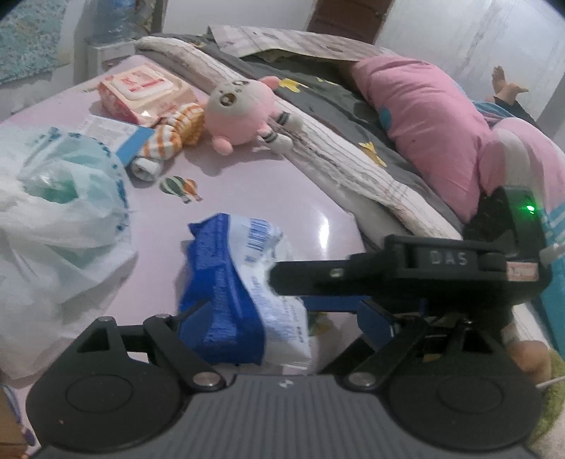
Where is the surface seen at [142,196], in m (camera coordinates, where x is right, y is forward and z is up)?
(-0.157, 0.256, 0.048)

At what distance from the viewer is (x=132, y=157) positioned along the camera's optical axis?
24.4 cm

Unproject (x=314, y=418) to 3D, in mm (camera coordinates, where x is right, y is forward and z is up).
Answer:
(6, 47, -38)

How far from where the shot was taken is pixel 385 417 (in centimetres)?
4.5

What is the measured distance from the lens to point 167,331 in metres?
0.08

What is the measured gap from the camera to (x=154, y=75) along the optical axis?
0.33 meters

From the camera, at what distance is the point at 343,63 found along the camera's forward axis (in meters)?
0.60

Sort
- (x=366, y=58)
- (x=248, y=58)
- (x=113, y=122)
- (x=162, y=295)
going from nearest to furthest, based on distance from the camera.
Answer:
(x=162, y=295), (x=113, y=122), (x=248, y=58), (x=366, y=58)

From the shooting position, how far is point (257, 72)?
44.0cm

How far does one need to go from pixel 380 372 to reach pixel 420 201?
1.068 feet

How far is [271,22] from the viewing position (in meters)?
1.82

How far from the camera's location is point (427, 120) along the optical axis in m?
0.38

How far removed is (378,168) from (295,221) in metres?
0.16

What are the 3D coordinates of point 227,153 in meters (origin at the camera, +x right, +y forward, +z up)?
(-0.067, 0.292, 0.103)

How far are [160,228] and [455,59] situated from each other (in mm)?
2726

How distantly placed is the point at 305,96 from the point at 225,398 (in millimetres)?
520

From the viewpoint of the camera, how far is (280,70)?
21.23 inches

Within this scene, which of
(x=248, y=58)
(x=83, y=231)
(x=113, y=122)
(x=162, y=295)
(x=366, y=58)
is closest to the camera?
(x=83, y=231)

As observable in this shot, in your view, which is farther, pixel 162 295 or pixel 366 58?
pixel 366 58

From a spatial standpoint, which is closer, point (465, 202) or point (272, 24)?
point (465, 202)

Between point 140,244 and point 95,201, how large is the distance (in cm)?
7.9

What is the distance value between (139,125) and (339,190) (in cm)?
26.6

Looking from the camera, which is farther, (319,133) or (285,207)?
(319,133)
